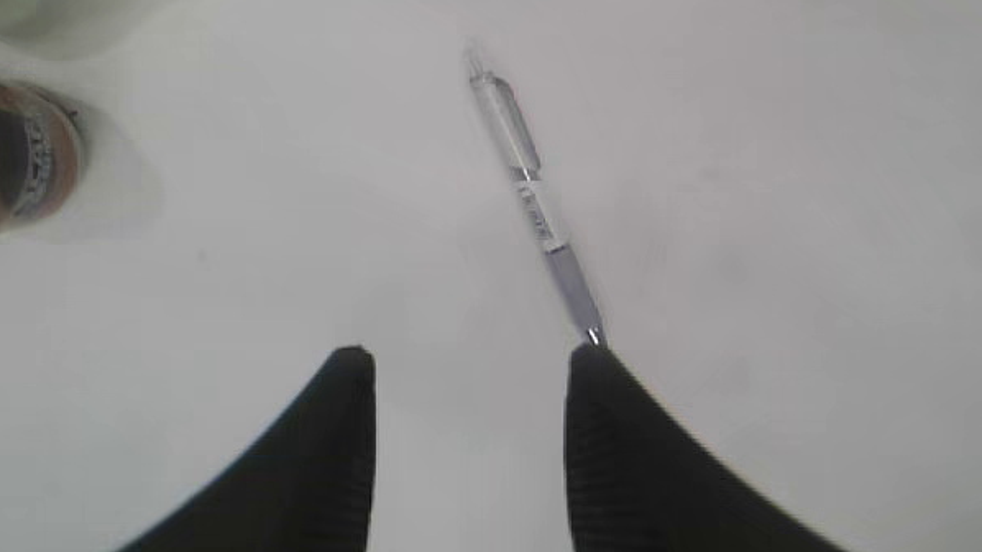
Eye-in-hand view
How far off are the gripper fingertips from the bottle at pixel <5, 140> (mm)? The fingertips are 196 mm from the bottle at pixel <5, 140>.
